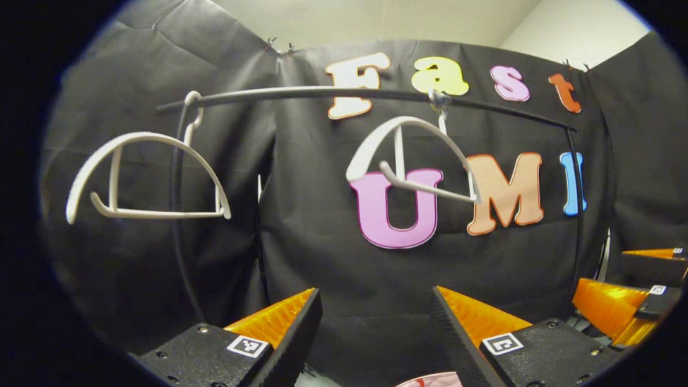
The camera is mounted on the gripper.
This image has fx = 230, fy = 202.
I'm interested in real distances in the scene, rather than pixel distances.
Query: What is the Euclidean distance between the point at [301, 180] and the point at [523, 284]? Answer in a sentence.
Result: Measured in 3D, the distance from the point at [301, 180] to the point at [523, 284] is 89.6 cm.
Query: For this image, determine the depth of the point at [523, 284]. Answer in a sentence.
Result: The point at [523, 284] has a depth from the camera of 55.1 cm.
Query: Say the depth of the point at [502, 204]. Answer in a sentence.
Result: The distance between the camera and the point at [502, 204] comes out to 60.0 cm.
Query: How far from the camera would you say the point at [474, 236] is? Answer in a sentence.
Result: The depth of the point at [474, 236] is 62.1 cm.
